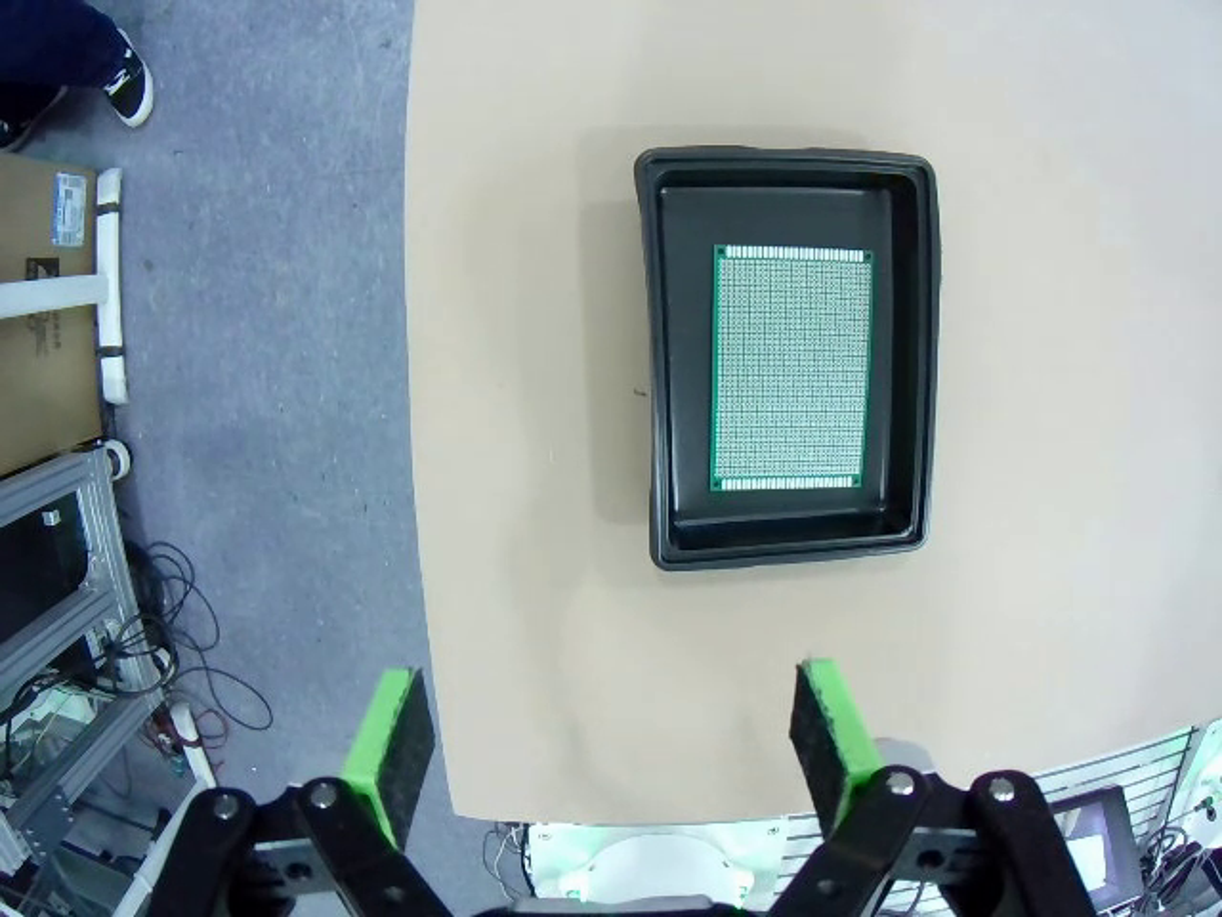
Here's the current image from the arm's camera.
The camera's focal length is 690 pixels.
### Suppose a robot must pull the cardboard box at 48,392, not push it, so it lines up with the image centre. Which side of the cardboard box at 48,392 should the gripper hold, right or left?
1. right
2. left
1. right

### The cardboard box at 48,392 would linger in the frame longest under a pan in which direction, right or left?
1. left
2. right
1. left

